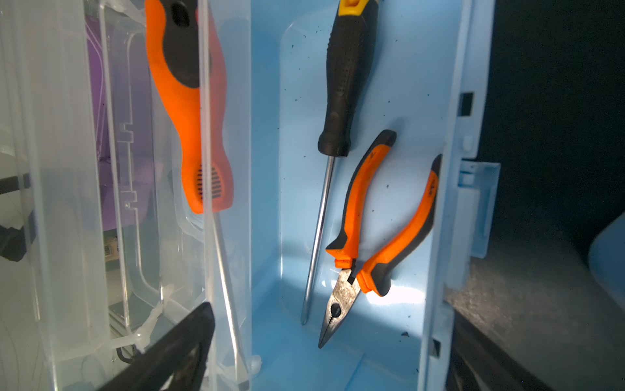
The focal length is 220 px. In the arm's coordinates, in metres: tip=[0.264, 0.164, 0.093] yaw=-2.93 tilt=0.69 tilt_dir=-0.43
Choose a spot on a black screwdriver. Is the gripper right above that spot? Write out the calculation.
Black screwdriver: at (352, 36)
Going straight down, the gripper lands at: (369, 266)
Gap right in the picture ≈ -0.011 m
Gap up in the picture ≈ 0.140 m
Picture right, in the arm's axes = (cos(yaw), sin(yaw)) = (cos(-2.93), sin(-2.93)) = (-0.978, -0.210)
Picture up, in the arm's axes = (-sin(yaw), cos(yaw)) = (0.210, -0.978)
Move = gap right × picture right + gap up × picture up = -0.011 × (-0.978, -0.210) + 0.140 × (0.210, -0.978) = (0.040, -0.135) m
New position = tip + move = (0.264, 0.164) + (0.040, -0.135) = (0.304, 0.029) m
Distance to move = √(0.040² + (-0.135)²) = 0.141 m
Lined up (within 0.02 m)? 0.141 ≥ 0.02, so no
